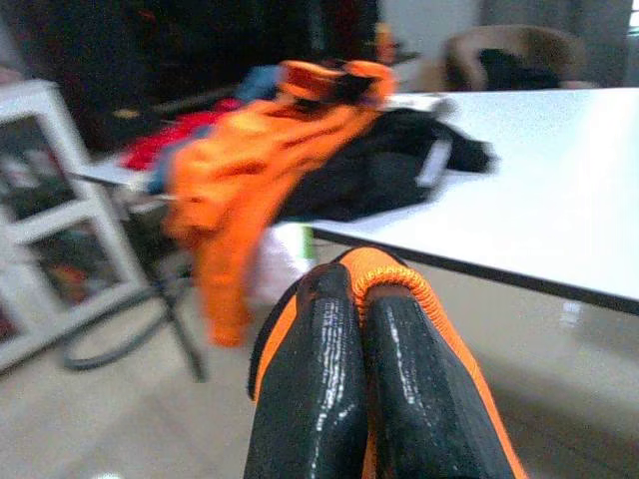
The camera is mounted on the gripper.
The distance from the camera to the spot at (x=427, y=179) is 18.9 inches.
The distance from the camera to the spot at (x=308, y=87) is 20.9 inches.
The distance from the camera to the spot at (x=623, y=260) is 12.9 inches.
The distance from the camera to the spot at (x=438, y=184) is 19.3 inches.
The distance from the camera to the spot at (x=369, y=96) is 21.4 inches.
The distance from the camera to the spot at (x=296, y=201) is 18.6 inches.
